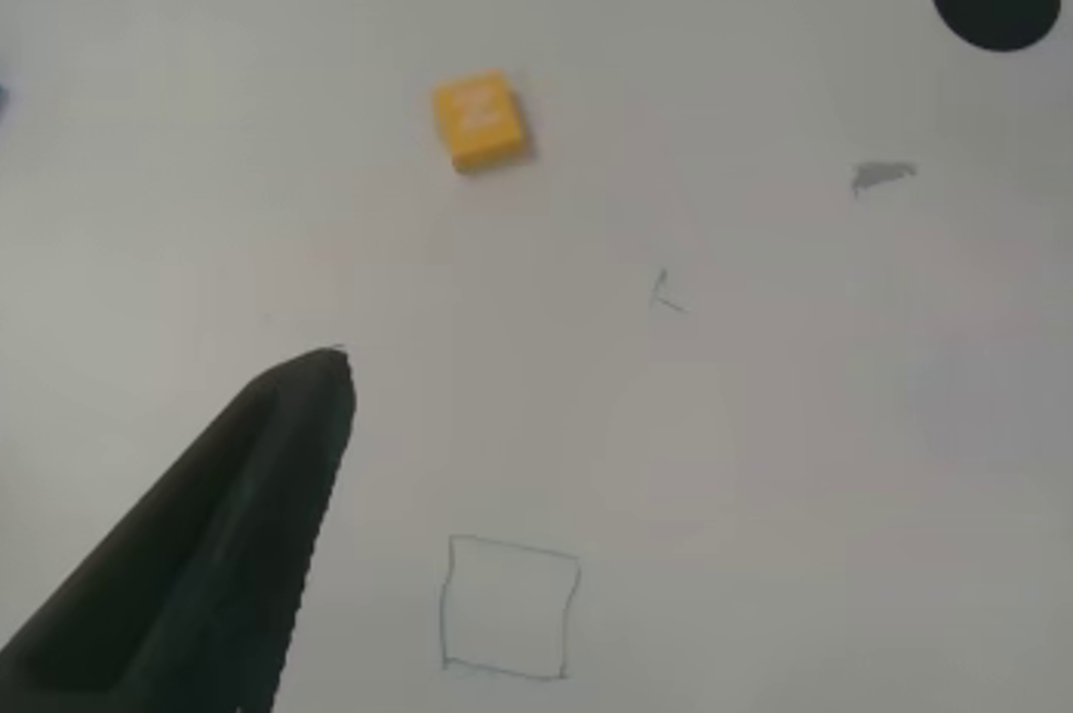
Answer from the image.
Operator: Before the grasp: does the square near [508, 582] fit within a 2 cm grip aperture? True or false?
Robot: false
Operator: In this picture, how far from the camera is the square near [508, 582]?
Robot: roughly 38.0 cm
